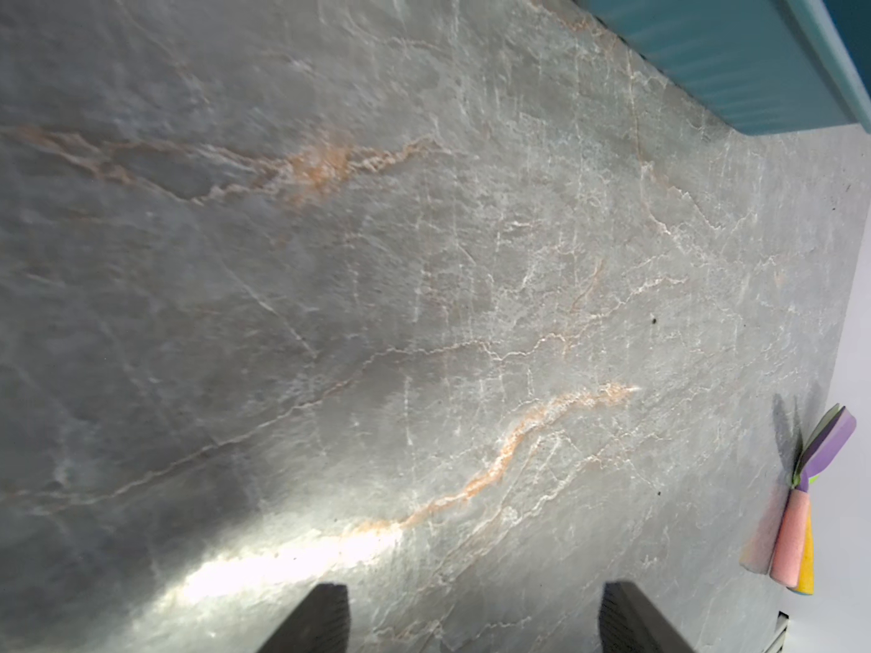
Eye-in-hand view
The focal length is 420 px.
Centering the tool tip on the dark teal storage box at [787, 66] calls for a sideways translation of 4.9 in to the right.
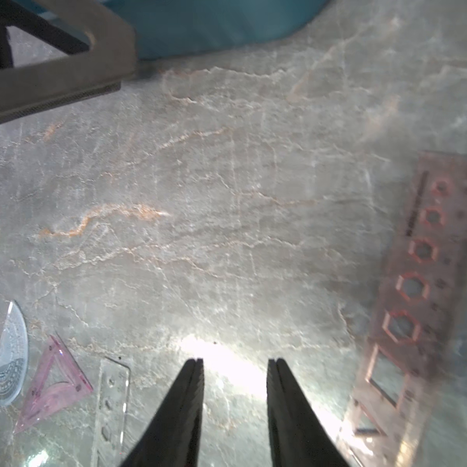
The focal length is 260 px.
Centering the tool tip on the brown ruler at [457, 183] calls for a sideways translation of 4.1 in to the right.
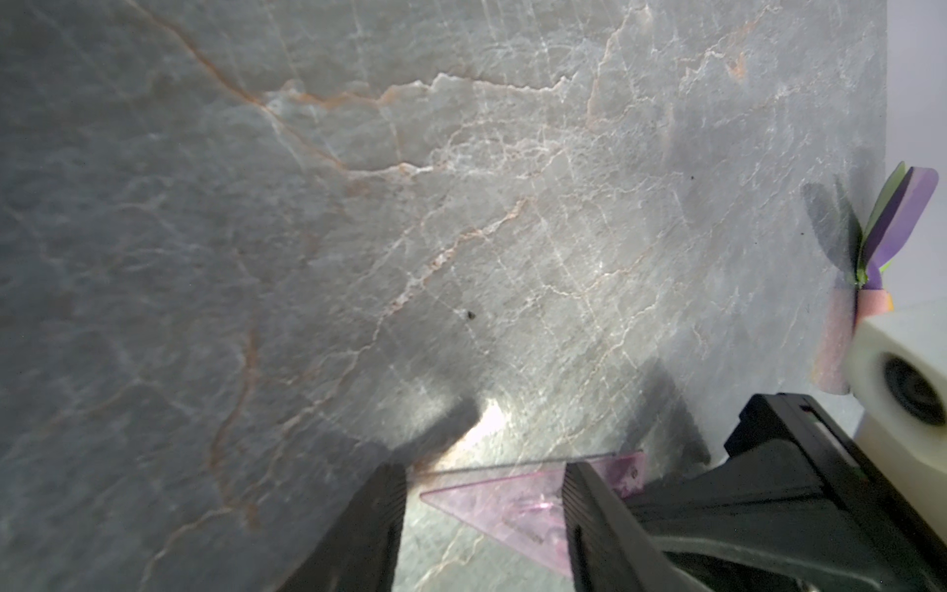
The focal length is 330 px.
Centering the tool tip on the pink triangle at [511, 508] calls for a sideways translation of 0.5 in to the right.
